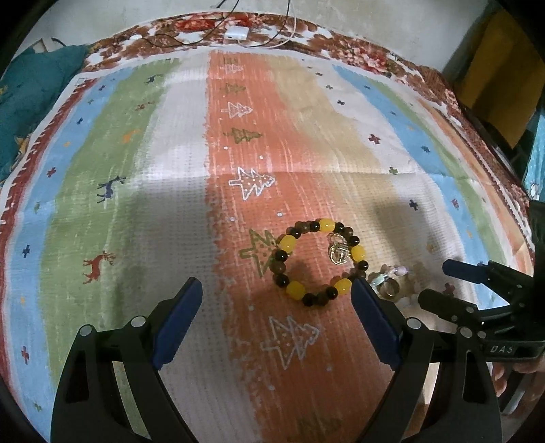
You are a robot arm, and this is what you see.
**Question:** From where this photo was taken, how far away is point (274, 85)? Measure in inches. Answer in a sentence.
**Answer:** Along the camera's viewing axis, point (274, 85) is 11.8 in out.

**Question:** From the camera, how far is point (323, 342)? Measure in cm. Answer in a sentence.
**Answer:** Point (323, 342) is at a depth of 13.2 cm.

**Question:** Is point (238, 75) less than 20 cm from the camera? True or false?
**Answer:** False

